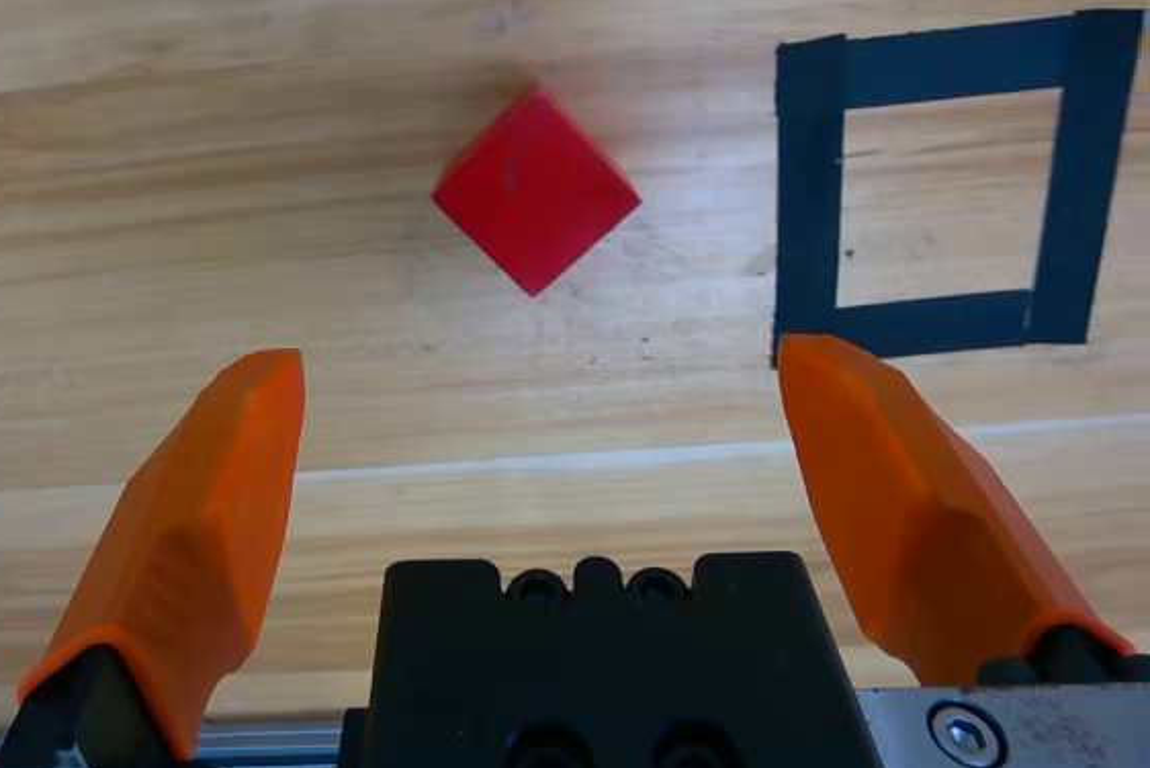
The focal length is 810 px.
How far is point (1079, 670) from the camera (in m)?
0.077
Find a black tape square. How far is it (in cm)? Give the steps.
Pixel: (1079, 54)
Edges: (778, 184), (1114, 184)
Apparent size = 1114 − 778 = 336 px
Physical size ≈ 10.2 cm
Depth = focal length × physical size / apparent size = 810 × 10.2 / 336 = 24.6 cm
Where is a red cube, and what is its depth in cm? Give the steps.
Pixel: (533, 189)
Edges: (480, 135), (587, 249)
Apparent size = √((587 − 480)² + (249 − 135)²) = 156 px
Physical size ≈ 4.1 cm
Depth = focal length × physical size / apparent size = 810 × 4.1 / 156 = 21.3 cm
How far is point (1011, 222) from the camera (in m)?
0.248
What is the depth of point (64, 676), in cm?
7.9
